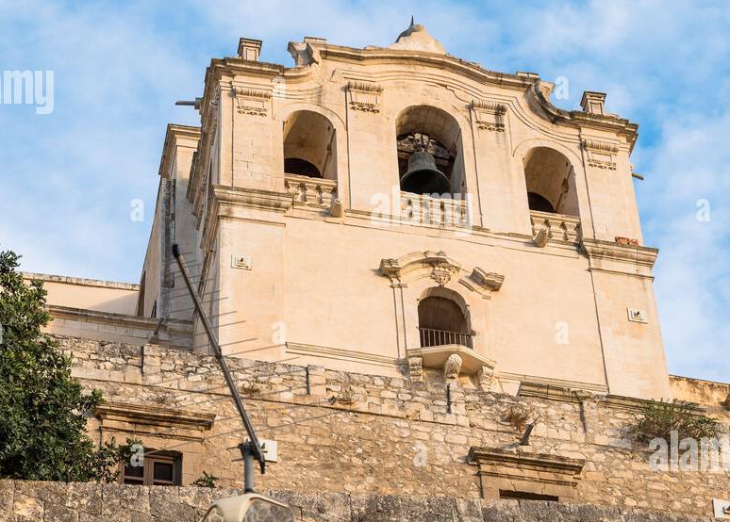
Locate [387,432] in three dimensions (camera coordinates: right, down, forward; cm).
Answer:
(28, 216, 1910)

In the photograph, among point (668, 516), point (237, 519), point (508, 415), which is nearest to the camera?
point (237, 519)

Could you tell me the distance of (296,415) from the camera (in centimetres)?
1894

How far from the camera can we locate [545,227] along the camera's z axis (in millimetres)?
26165

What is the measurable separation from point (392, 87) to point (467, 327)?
5695 millimetres

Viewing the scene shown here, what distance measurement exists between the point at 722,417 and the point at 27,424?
41.0 feet

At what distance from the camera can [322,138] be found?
2743 centimetres

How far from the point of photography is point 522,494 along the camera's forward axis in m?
18.7

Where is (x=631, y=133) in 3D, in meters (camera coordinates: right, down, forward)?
(5.10, -2.45, 28.76)

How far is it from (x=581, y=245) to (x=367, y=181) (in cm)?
392

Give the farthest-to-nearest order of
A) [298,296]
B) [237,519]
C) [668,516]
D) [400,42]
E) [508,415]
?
[400,42]
[298,296]
[508,415]
[668,516]
[237,519]

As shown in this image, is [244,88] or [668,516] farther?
[244,88]

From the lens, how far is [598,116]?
2873 cm

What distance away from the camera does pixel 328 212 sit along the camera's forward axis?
25.3m

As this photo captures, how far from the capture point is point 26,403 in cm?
1651

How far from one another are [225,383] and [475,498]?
391 cm

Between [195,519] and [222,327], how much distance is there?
28.0 feet

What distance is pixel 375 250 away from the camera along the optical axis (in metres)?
25.0

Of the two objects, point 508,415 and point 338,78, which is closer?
point 508,415

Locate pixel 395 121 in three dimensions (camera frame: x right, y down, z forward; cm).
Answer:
(56, -255, 2746)

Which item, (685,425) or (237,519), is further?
(685,425)

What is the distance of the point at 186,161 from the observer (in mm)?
31262

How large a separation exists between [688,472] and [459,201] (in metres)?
8.28
